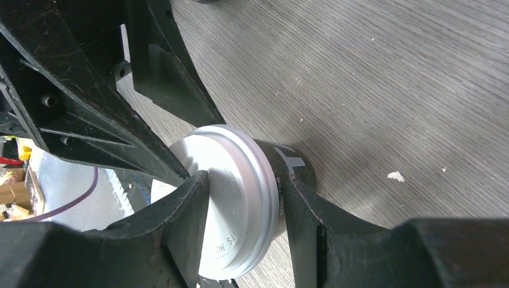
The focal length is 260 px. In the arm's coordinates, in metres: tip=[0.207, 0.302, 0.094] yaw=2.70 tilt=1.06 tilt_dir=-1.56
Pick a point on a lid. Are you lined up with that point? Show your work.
Lid: pixel (218, 150)
Where the gripper would land if it went straight down: (246, 178)
Error right in the image: about -0.005 m
Error up in the image: about 0.017 m
Image right, in the arm's axes = (cos(yaw), sin(yaw)) = (cos(2.70), sin(2.70)) = (-0.904, 0.427)
Image up, in the arm's axes = (-sin(yaw), cos(yaw)) = (-0.427, -0.904)
Move = error right * image right + error up * image up = -0.005 * (-0.904, 0.427) + 0.017 * (-0.427, -0.904) = (-0.003, -0.018) m
Target = tip + move = (0.207, 0.302) + (-0.003, -0.018) = (0.204, 0.284) m
Length of the move = sqrt((-0.003)^2 + (-0.018)^2) = 0.018 m
Lined up (within 0.02 m)? 0.018 < 0.02, so yes
